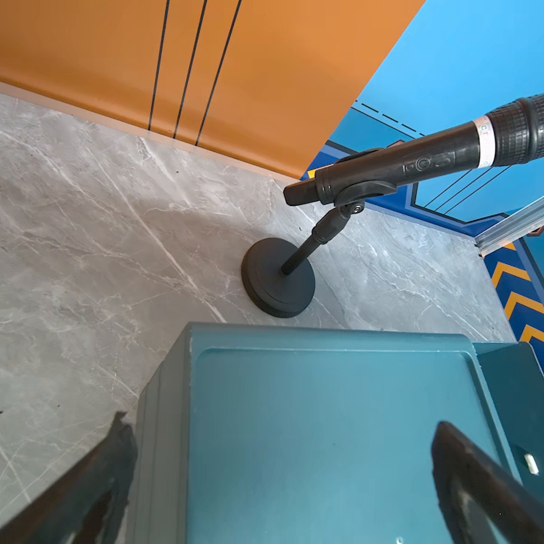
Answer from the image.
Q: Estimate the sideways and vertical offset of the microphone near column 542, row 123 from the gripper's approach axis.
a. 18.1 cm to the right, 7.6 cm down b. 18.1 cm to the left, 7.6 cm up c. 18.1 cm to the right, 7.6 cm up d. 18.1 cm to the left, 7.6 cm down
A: c
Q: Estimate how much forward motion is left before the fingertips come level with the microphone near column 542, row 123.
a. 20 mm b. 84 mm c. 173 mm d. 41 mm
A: c
